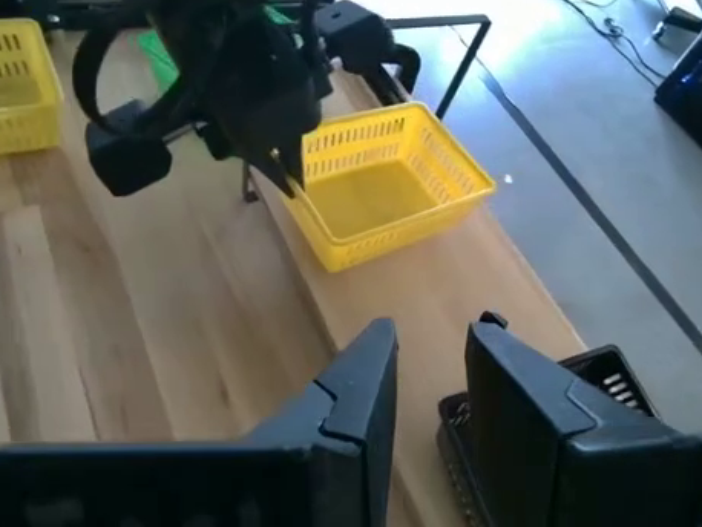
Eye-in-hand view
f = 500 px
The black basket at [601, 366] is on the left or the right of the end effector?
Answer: Right.
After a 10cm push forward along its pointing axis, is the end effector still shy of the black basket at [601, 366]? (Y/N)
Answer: Y.
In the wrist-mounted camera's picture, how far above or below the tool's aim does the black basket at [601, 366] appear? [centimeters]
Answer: 14.7cm down.
